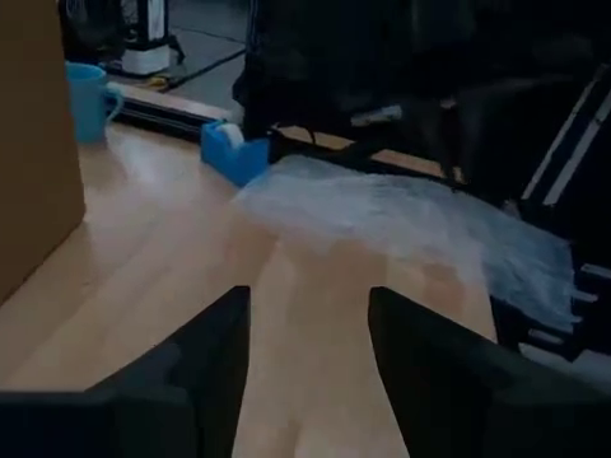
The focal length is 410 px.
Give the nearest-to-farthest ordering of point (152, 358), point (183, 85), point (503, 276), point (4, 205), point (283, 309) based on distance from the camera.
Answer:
point (152, 358), point (4, 205), point (283, 309), point (503, 276), point (183, 85)

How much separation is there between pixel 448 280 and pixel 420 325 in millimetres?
437

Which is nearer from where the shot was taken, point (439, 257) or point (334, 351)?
point (334, 351)

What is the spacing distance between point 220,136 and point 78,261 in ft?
0.886

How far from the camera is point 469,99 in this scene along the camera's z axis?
0.343 m

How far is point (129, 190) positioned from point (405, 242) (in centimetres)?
36.0

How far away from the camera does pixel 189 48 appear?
12.143 ft

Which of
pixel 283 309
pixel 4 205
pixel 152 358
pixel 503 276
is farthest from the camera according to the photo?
pixel 503 276

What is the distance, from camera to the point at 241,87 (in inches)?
24.01

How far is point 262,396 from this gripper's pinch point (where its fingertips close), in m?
0.237

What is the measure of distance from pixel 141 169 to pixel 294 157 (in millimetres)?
224

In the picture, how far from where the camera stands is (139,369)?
6.0 cm

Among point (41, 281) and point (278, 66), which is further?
point (278, 66)

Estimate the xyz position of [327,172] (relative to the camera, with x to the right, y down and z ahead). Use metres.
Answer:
(0.031, -0.081, 0.597)

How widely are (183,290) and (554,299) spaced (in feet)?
1.377

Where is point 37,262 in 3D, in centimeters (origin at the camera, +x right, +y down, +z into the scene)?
(-25.3, 3.2, 36.7)

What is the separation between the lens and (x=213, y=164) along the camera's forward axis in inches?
23.76

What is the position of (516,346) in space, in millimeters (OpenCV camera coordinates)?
(210, 118, 428)

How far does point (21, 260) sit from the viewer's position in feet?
1.120

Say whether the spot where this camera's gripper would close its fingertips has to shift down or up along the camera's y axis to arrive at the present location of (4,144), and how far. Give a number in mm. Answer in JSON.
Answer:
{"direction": "up", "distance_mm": 84}

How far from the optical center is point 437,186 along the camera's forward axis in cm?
61.2

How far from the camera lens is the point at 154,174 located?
1.839 ft

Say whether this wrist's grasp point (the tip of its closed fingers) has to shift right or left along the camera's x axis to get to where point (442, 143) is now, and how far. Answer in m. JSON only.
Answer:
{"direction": "right", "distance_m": 0.112}

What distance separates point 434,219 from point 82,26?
2540 millimetres

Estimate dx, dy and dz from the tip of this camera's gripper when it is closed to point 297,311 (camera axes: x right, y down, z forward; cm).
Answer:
(-0.9, 6.0, 29.1)

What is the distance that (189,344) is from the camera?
70 mm
